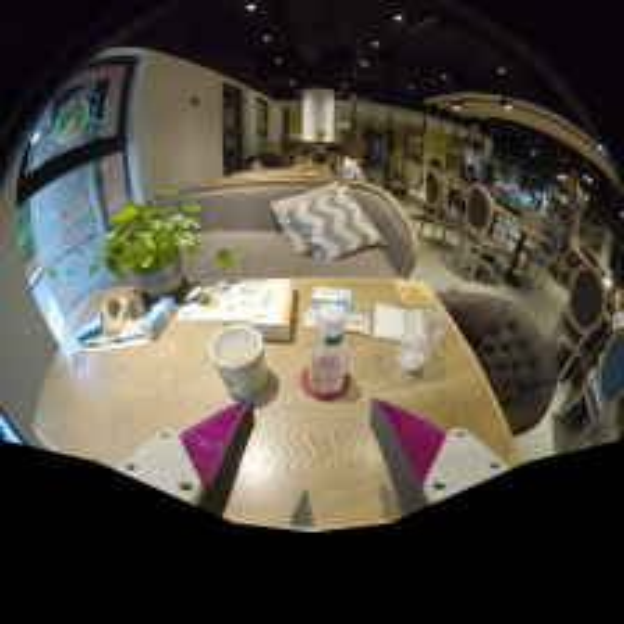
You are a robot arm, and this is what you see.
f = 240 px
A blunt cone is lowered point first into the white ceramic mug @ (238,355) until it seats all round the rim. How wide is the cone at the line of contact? 0.078 meters.
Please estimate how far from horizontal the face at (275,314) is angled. 0°.
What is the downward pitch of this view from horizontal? 40°.
